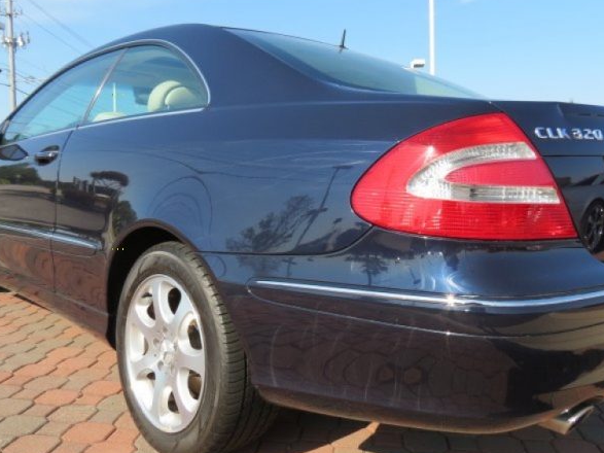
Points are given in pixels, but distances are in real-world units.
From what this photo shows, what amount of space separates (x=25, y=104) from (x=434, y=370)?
322 centimetres

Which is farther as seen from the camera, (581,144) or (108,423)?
(108,423)

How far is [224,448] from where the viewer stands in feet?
6.43

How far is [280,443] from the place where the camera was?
2.25 meters

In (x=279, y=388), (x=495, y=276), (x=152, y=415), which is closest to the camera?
(x=495, y=276)

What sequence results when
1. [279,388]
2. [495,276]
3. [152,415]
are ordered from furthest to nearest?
[152,415]
[279,388]
[495,276]

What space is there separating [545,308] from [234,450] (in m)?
1.17

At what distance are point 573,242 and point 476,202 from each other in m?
0.30

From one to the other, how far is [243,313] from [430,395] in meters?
0.59

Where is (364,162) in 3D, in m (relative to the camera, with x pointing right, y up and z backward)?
(0.17, 0.17, -1.59)

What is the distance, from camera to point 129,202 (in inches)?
87.2

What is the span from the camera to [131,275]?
2.22 metres

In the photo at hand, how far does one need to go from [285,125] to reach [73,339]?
7.44ft

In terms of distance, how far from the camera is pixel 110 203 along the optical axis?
2322 mm

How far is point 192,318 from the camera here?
201 cm

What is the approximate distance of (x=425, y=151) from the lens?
154 cm

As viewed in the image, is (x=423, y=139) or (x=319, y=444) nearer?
(x=423, y=139)

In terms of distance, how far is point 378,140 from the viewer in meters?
1.60

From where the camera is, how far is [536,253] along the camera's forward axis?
1.48 m

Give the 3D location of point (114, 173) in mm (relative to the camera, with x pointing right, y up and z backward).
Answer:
(-736, 210, -2339)

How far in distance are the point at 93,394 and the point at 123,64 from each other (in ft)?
4.97

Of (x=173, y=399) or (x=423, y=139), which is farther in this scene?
(x=173, y=399)

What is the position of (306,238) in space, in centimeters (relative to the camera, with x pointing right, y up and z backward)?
(1, -3, -165)
